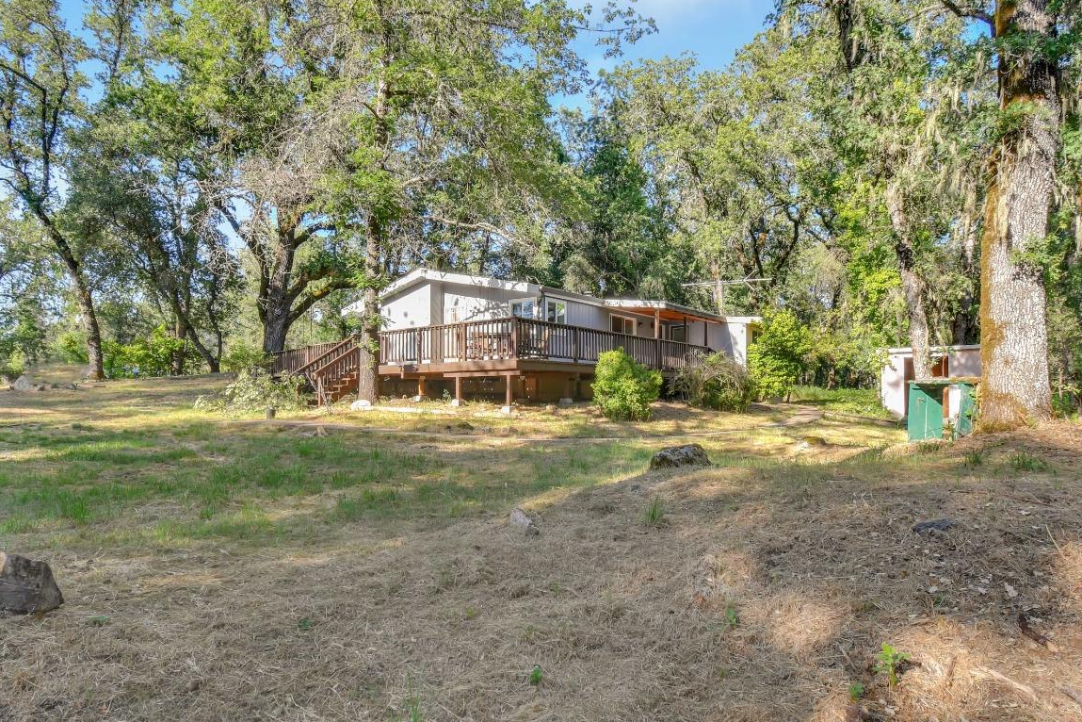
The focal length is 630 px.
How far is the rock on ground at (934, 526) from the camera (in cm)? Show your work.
Opposite edges: (912, 528), (956, 523)
Actual size: about 25.9 cm
Apparent size = sqrt((956 - 912)^2 + (528 - 523)^2) = 44 px
Distance = focal length * actual size / apparent size = 630 * 25.9 / 44 = 370.8 cm
